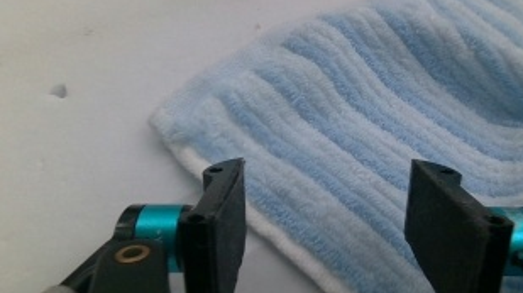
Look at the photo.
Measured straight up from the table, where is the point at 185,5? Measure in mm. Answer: about 0 mm
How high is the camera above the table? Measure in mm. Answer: about 109 mm
